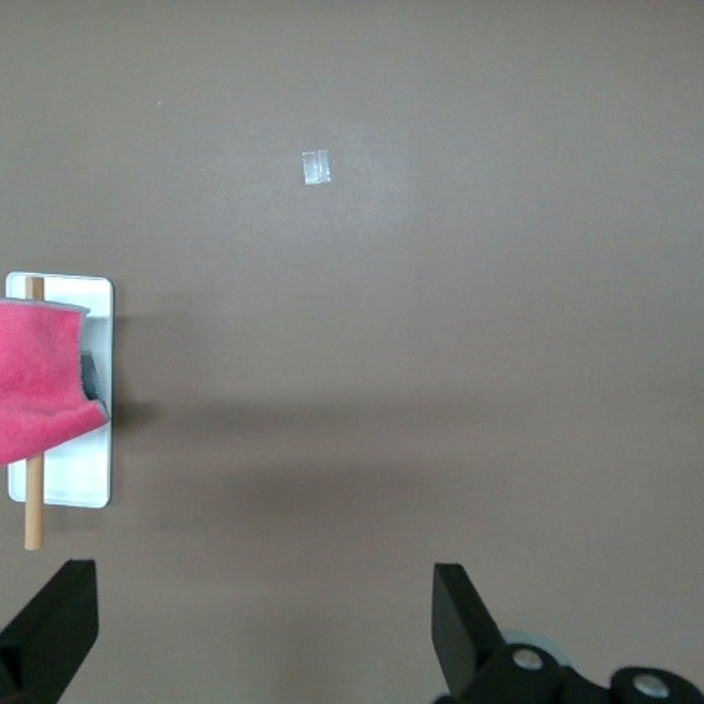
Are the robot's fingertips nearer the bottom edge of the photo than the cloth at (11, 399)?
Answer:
yes
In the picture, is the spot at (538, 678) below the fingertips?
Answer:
yes
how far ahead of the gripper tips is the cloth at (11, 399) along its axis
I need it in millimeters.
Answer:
291
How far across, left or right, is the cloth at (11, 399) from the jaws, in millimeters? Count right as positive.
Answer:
-225
